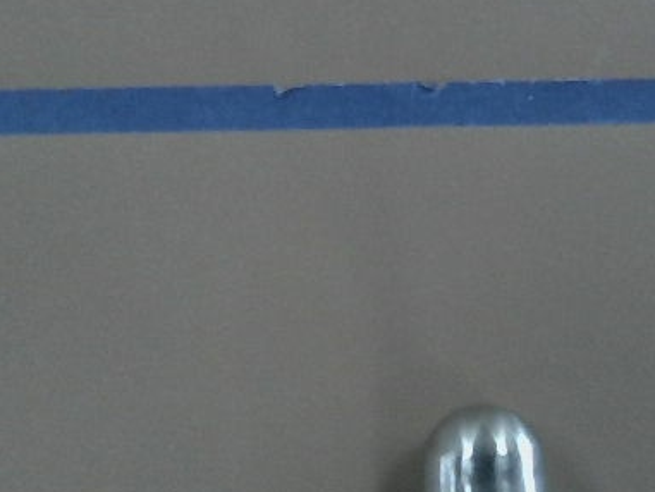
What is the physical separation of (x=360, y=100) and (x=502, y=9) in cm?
3.7

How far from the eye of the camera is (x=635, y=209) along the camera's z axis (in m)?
0.168

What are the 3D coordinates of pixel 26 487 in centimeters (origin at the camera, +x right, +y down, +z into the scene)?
(-6.2, 5.1, 17.2)

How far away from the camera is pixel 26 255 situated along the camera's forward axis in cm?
17.7

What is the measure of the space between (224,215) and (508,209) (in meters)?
0.061

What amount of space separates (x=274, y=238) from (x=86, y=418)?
5.4 centimetres

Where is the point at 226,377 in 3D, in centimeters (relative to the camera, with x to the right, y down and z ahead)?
(-2.1, 2.8, 17.1)

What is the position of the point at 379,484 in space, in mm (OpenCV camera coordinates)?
(11, 50, 166)

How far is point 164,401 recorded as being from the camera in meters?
0.171

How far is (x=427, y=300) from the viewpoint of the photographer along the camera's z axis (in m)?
0.169

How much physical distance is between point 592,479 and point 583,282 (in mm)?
42

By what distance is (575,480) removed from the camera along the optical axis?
0.163m

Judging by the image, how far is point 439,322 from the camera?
169 mm

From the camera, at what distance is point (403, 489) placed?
0.166m

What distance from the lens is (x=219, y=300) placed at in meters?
0.173

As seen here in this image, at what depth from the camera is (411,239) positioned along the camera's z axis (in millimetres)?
171

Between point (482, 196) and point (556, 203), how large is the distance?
0.016m
